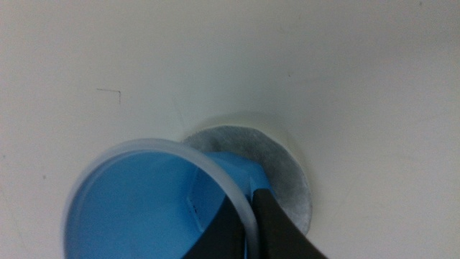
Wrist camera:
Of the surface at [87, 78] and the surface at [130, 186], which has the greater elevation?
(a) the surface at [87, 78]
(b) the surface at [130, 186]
b

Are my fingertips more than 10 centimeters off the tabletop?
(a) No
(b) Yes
a

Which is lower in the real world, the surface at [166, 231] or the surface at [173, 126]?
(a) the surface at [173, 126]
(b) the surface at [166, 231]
a

